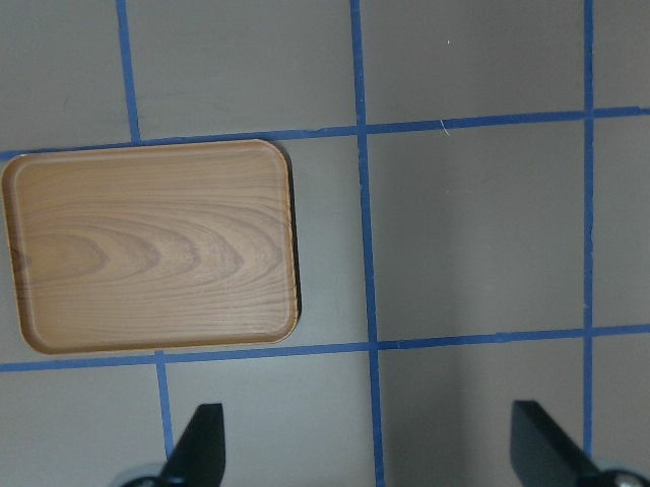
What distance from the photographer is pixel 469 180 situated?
0.50 m

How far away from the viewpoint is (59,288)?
1.710 feet

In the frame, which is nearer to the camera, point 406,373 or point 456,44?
point 456,44

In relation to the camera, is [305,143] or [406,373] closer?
[305,143]

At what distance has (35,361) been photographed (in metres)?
0.53

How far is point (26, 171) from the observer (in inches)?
19.90

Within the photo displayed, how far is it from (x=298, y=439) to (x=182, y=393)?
144mm

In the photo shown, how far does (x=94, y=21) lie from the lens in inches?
19.15

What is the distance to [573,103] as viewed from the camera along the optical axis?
1.618 ft

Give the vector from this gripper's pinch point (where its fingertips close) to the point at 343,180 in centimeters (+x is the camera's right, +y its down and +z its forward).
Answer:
(0.4, -12.6, 34.5)

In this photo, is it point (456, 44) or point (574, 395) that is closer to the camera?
point (456, 44)

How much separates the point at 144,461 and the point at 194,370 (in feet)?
0.42

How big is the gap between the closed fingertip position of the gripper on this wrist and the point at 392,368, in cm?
38.6

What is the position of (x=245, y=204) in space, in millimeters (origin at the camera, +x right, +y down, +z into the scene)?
(-91, -41, 509)

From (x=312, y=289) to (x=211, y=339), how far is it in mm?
127

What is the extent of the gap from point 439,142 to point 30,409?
0.55m

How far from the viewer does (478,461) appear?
0.55m

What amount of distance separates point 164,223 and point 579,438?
532 mm

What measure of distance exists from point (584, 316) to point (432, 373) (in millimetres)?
181

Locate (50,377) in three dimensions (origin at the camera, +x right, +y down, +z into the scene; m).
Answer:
(-0.319, 0.155, 0.535)

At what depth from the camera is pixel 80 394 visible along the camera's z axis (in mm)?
538

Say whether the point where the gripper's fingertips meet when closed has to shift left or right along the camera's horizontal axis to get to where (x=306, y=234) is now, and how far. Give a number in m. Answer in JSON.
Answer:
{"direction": "left", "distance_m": 0.037}

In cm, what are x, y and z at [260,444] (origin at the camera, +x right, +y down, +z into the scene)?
(-8.0, 23.5, 54.5)

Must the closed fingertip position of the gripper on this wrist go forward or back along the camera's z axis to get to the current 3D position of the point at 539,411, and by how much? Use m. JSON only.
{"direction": "back", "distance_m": 0.023}

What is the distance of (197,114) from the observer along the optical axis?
498 millimetres
